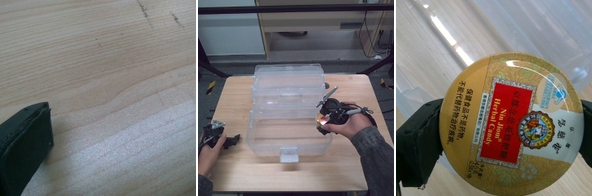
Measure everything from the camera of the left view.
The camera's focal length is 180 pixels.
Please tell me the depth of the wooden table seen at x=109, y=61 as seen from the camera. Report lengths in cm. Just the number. 11.8
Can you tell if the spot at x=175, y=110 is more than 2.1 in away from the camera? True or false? true
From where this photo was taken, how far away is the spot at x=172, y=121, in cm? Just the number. 9.6
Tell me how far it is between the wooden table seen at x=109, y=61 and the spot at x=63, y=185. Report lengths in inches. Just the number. 3.0
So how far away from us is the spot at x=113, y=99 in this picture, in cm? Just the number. 10.6
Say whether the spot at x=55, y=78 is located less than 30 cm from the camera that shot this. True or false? true
